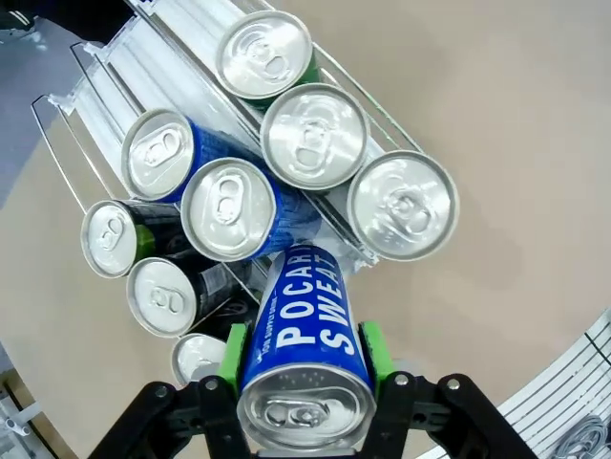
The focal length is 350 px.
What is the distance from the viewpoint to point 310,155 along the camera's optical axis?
159 mm

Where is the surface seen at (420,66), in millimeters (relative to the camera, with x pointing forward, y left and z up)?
(277, -104, 151)

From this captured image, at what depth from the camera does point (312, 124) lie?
0.16 metres

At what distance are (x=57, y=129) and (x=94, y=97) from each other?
7.7cm

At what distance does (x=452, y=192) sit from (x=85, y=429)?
57.5cm

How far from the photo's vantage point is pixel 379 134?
0.29 meters

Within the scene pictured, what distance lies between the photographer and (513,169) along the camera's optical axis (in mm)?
273

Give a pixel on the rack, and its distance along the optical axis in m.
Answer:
(143, 57), 0.311 m

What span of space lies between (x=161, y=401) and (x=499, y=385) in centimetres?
33.4

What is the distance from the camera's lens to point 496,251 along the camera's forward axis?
282mm

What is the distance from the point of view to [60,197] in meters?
0.35

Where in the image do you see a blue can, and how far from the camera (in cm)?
(305, 358), 10.3 cm

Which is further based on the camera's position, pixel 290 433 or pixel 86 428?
pixel 86 428

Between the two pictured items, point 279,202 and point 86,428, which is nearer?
point 279,202

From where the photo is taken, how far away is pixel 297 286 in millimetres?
151

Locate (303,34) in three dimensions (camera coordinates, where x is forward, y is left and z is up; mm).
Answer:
(156, 2, 100)

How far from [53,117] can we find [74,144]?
0.07m

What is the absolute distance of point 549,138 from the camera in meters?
0.26

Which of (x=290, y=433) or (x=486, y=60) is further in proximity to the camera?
(x=486, y=60)
